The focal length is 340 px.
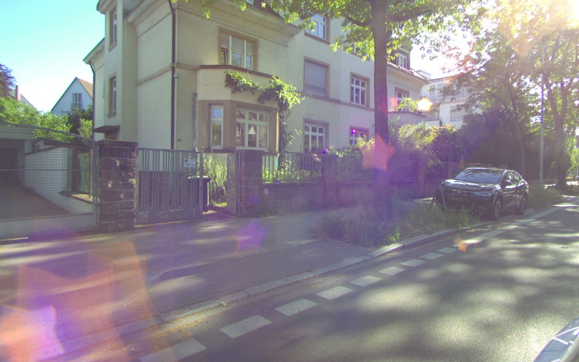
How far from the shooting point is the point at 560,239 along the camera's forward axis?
7.58 metres

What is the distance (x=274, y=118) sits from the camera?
48.4 feet

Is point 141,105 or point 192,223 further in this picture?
point 141,105

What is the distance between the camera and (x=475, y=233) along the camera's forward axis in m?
8.37

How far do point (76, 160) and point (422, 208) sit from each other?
10086 millimetres

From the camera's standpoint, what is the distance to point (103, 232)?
6868 millimetres

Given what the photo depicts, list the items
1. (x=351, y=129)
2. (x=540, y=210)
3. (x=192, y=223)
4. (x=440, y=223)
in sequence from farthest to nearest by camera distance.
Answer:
(x=351, y=129), (x=540, y=210), (x=440, y=223), (x=192, y=223)

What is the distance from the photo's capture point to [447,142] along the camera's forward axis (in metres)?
23.3

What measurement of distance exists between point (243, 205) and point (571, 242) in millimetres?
7557

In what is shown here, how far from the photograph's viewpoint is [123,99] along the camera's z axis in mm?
15724

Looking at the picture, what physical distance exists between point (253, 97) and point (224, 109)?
1392mm

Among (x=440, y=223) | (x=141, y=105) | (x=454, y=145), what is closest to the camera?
(x=440, y=223)

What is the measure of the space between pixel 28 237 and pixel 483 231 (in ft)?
32.7

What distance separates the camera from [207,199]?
416 inches

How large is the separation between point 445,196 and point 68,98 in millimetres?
58911

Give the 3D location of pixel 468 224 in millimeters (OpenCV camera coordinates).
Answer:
(4838, 1122, 9230)

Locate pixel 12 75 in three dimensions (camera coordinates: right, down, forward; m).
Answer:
(-32.76, -11.95, 39.89)

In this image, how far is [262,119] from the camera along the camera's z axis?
1625 centimetres

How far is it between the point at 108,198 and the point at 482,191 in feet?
33.9

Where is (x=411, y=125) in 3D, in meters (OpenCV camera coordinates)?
(8.26, -3.59, 22.95)

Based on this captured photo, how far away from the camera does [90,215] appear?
6897mm

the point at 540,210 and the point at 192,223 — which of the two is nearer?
the point at 192,223
